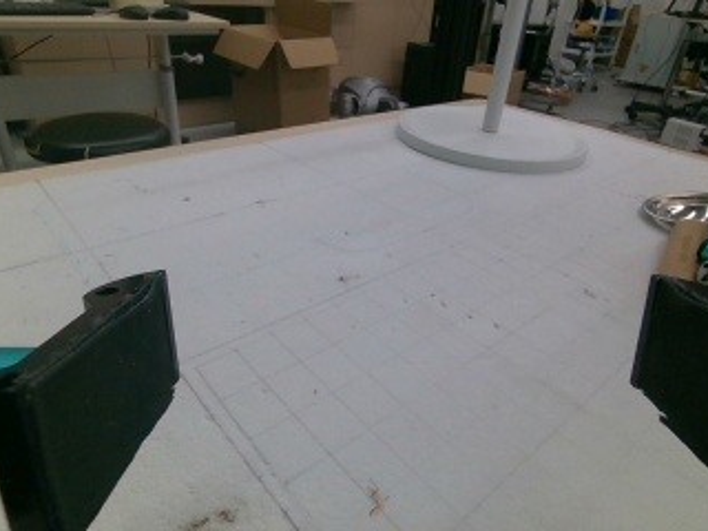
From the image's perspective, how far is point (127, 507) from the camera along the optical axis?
0.151m

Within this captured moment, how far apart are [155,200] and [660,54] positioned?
3948 mm

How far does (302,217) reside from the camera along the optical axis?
0.344m

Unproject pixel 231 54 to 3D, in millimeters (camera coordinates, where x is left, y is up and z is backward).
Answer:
(533, 919, -2072)

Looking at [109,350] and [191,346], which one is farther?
[191,346]

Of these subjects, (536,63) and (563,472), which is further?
(536,63)

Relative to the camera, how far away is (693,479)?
6.91 inches

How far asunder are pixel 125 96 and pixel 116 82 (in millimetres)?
52

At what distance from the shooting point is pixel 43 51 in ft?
6.069

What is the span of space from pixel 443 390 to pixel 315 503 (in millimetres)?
75

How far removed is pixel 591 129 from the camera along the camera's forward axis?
62.8 cm

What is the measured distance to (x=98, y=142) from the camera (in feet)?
3.495

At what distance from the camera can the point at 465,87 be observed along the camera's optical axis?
2299 mm

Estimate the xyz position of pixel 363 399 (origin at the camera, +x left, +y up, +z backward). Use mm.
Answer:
(-4, -56, -199)

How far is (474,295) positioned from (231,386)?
0.471ft

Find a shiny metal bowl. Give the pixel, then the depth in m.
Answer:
[689, 206], 0.391 m

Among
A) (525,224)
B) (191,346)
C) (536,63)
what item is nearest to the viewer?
(191,346)

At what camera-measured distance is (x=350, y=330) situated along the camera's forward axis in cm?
23.8
